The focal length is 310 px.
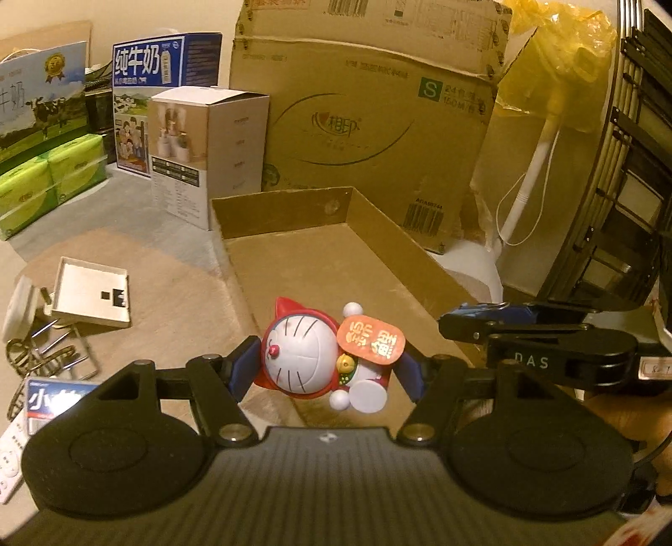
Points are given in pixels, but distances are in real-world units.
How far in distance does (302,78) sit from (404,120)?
0.512 ft

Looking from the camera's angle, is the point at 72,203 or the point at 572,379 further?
the point at 72,203

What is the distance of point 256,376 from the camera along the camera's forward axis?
0.130 m

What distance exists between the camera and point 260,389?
25.3cm

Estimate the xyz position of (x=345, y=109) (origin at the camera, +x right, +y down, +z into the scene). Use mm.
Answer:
(25, -216, 394)

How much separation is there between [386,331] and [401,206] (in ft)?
1.141

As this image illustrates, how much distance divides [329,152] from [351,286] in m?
0.202

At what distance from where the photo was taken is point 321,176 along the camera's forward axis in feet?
1.525

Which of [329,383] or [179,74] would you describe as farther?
[179,74]

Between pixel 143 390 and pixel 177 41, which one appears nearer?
pixel 143 390

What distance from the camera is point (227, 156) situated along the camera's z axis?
38.9 centimetres

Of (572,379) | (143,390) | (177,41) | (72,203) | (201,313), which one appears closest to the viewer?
(143,390)

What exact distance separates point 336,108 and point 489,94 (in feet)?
0.685

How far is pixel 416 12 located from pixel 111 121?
2.036 ft

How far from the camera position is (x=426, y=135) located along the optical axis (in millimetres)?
377

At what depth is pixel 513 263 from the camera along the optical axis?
1.014m

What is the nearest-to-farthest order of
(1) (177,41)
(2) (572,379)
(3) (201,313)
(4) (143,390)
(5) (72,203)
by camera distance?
(4) (143,390)
(2) (572,379)
(3) (201,313)
(1) (177,41)
(5) (72,203)

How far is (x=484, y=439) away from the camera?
0.173 feet

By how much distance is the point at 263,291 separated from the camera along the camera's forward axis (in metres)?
0.345

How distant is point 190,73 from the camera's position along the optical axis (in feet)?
1.286

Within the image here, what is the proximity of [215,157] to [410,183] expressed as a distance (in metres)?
0.268

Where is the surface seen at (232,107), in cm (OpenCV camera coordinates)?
(-12.2, -20.4, 35.2)

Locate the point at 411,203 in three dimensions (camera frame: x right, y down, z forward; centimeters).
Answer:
(12.2, -9.2, 43.9)
